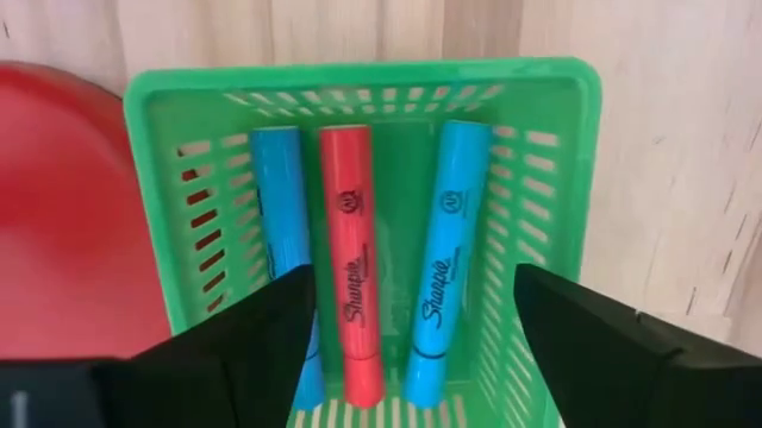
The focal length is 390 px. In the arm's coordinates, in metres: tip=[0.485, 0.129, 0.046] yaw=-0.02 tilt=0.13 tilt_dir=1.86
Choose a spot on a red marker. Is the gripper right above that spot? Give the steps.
Red marker: at (345, 140)
Where the gripper would land: (414, 237)
Offset right in the picture ≈ -0.024 m
Offset up in the picture ≈ 0.040 m
Picture right, in the arm's axes = (cos(yaw), sin(yaw)) = (cos(-0.02), sin(-0.02)) = (1.000, -0.020)
Picture up, in the arm's axes = (-sin(yaw), cos(yaw)) = (0.020, 1.000)
Move = offset right × picture right + offset up × picture up = -0.024 × (1.000, -0.020) + 0.040 × (0.020, 1.000) = (-0.023, 0.040) m
Target = tip + move = (0.485, 0.129) + (-0.023, 0.040) = (0.462, 0.169) m
Length of the move = √((-0.023)² + 0.040²) = 0.046 m
Lined up (within 0.02 m)? 0.046 ≥ 0.02, so no
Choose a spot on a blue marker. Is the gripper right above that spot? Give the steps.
Blue marker: at (467, 137)
Where the gripper would land: (414, 237)
Offset right in the picture ≈ 0.016 m
Offset up in the picture ≈ 0.040 m
Picture right, in the arm's axes = (cos(yaw), sin(yaw)) = (cos(-0.02), sin(-0.02)) = (1.000, -0.020)
Picture up, in the arm's axes = (-sin(yaw), cos(yaw)) = (0.020, 1.000)
Move = offset right × picture right + offset up × picture up = 0.016 × (1.000, -0.020) + 0.040 × (0.020, 1.000) = (0.017, 0.040) m
Target = tip + move = (0.485, 0.129) + (0.017, 0.040) = (0.502, 0.169) m
Length of the move = √(0.017² + 0.040²) = 0.043 m
Lined up (within 0.02 m)? 0.043 ≥ 0.02, so no
